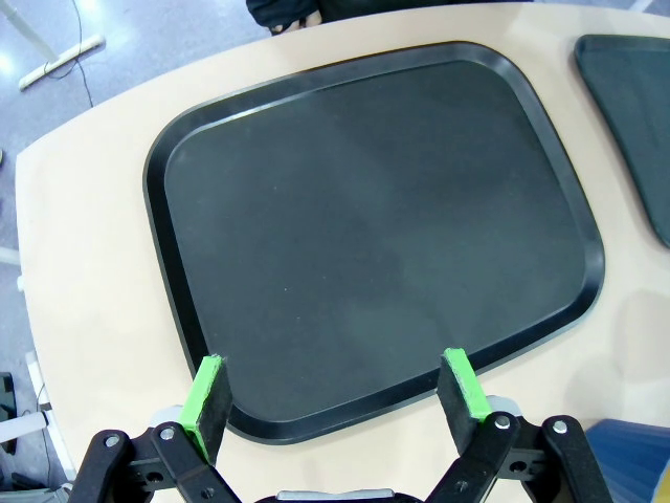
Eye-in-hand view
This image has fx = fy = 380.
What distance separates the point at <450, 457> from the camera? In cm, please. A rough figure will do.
26
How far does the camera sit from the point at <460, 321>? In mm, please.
267
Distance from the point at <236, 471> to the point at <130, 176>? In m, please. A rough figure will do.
0.25
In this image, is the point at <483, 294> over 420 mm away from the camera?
Nope
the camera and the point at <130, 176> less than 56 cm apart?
Yep
